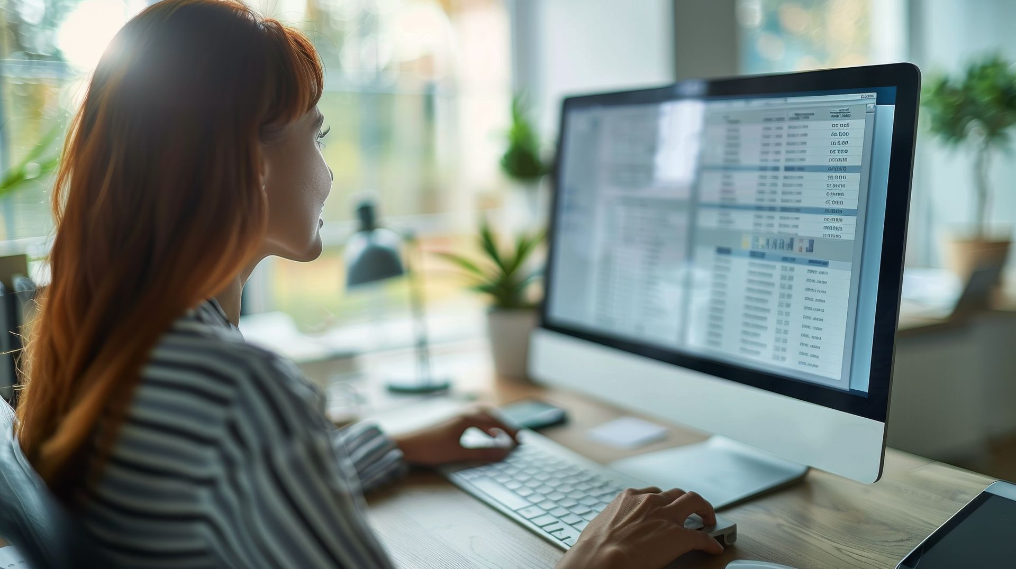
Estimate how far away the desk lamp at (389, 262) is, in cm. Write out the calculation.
Endpoints: (365, 199), (413, 394)
Real size ~ 40.9 cm
Size in pixels = sqrt((413 - 365)**2 + (394 - 199)**2) = 201 px
Focal length ~ 700 px
Depth = focal length * real size / size in pixels = 700 * 40.9 / 201 = 142.4 cm
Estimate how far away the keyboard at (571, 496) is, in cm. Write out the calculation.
Endpoints: (468, 430), (726, 546)
Real size ~ 35.3 cm
Size in pixels = sqrt((726 - 468)**2 + (546 - 430)**2) = 283 px
Depth = focal length * real size / size in pixels = 700 * 35.3 / 283 = 87.3 cm
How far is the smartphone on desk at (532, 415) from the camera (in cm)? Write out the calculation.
Endpoints: (497, 414), (567, 414)
Real size ~ 11.9 cm
Size in pixels = 567 - 497 = 70 px
Depth = focal length * real size / size in pixels = 700 * 11.9 / 70 = 119.0 cm
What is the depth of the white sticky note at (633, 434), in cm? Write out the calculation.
Endpoints: (588, 432), (667, 432)
Real size ~ 12.6 cm
Size in pixels = 667 - 588 = 79 px
Depth = focal length * real size / size in pixels = 700 * 12.6 / 79 = 111.6 cm
